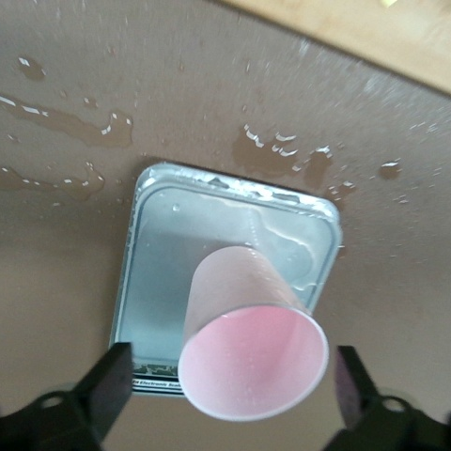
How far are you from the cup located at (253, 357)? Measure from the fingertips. About 5.7 cm
